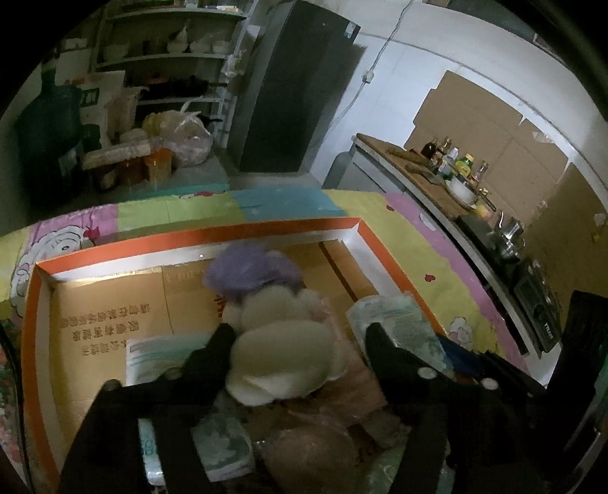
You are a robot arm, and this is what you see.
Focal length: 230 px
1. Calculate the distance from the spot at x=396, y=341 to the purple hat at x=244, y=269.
4.1 inches
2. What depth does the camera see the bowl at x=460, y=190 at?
31.0 inches
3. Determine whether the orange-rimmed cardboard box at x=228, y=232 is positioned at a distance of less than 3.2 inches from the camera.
no
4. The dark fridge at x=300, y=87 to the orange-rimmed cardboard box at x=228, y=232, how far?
67.3 inches
